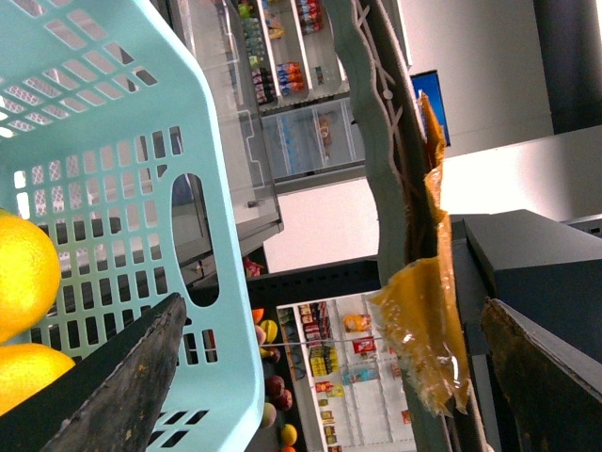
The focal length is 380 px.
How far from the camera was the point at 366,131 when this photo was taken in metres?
0.103

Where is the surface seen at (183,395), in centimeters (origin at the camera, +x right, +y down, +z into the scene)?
(-9.0, 12.8, 28.9)

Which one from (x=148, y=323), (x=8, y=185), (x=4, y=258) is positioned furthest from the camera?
(x=8, y=185)

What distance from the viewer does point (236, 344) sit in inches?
11.72

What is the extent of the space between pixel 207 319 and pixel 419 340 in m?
0.246

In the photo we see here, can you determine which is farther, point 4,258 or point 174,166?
point 174,166

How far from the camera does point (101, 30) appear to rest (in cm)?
23.9

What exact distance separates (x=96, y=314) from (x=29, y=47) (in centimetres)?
19.7

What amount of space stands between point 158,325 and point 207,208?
0.755 ft

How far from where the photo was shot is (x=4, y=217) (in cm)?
24.9

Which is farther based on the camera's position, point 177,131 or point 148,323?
point 177,131

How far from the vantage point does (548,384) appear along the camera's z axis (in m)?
0.077

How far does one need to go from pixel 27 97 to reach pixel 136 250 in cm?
14.2

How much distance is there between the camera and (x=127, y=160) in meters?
0.330

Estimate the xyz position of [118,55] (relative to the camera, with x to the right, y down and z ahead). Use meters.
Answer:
(-0.135, -0.129, 0.275)

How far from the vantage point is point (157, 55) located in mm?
264

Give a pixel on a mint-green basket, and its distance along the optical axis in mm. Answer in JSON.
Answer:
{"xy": [122, 188], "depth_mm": 310}

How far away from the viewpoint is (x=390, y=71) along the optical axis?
0.102 metres
